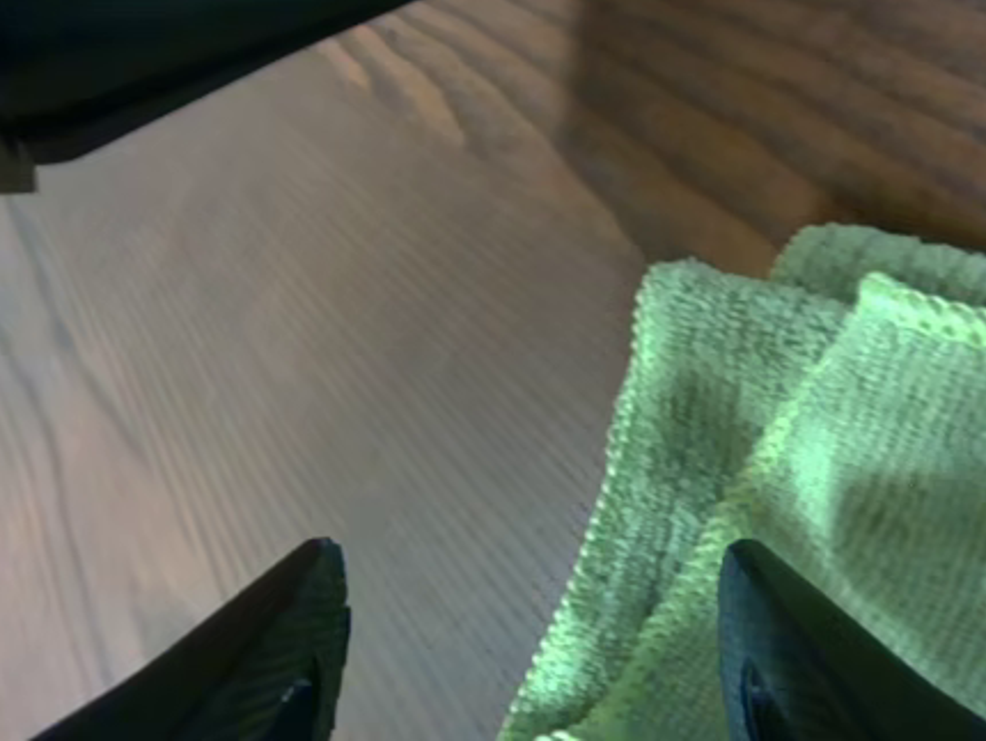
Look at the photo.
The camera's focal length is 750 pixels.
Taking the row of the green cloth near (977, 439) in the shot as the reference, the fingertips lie below it.
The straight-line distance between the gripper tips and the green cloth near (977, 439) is 6 centimetres.
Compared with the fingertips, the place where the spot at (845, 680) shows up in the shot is lower.
